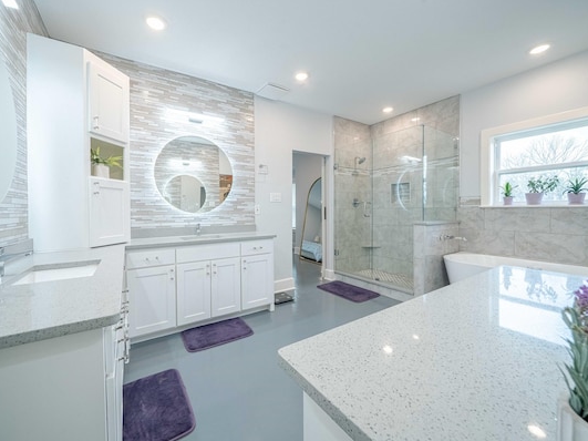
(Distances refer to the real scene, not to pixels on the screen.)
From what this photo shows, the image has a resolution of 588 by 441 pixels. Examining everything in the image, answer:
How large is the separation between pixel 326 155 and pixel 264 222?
62.5 inches

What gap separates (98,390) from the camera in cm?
75

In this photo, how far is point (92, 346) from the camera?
74cm

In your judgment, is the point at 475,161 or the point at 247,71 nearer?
the point at 247,71

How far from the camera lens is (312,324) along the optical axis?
2.56 metres

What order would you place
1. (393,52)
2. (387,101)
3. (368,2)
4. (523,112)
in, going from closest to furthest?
1. (368,2)
2. (393,52)
3. (523,112)
4. (387,101)

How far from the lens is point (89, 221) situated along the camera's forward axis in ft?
6.10

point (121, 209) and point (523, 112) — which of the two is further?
point (523, 112)

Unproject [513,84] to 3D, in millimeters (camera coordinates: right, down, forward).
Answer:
(2515, -1572, 2940)

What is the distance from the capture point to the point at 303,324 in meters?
2.56

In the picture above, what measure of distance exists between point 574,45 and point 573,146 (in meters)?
0.95

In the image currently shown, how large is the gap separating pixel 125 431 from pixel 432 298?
5.72ft

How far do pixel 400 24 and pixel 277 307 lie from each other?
3057 mm

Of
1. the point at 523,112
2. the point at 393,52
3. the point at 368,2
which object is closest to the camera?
the point at 368,2

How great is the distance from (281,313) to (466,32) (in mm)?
3242

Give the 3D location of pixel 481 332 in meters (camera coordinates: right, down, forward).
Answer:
(0.57, 0.34, 0.78)

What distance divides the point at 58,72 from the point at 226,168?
1.65 m

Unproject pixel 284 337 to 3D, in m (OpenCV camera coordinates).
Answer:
(-0.11, 1.09, 2.29)

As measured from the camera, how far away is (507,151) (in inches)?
123

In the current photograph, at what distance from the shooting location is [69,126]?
1.78 meters

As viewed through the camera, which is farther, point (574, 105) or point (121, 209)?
point (574, 105)

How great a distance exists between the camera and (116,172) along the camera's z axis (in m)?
2.24

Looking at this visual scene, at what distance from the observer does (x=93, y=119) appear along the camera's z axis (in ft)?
6.12
